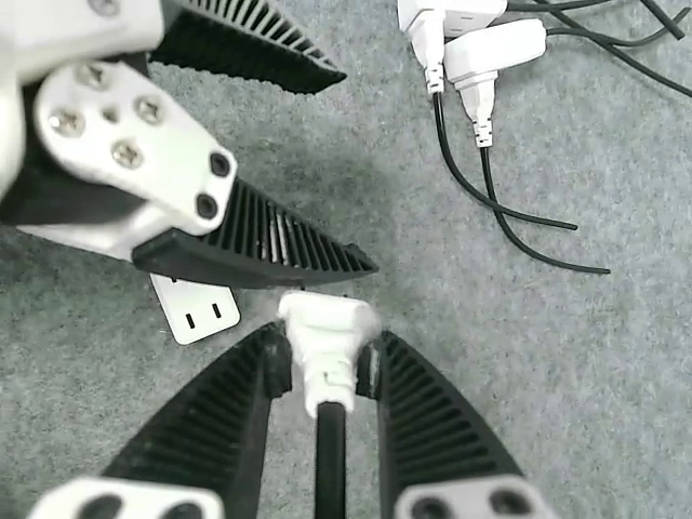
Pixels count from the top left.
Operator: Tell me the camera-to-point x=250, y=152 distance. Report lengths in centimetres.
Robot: 26 cm
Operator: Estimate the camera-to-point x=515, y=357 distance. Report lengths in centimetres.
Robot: 29 cm
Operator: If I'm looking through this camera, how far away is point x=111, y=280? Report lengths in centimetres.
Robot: 24 cm
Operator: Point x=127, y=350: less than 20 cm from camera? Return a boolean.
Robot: False
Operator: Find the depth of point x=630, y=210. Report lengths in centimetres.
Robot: 32 cm
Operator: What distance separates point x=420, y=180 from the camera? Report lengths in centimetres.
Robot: 28 cm
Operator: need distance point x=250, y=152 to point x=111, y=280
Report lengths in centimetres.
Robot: 9 cm
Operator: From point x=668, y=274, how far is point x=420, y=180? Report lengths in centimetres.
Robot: 19 cm
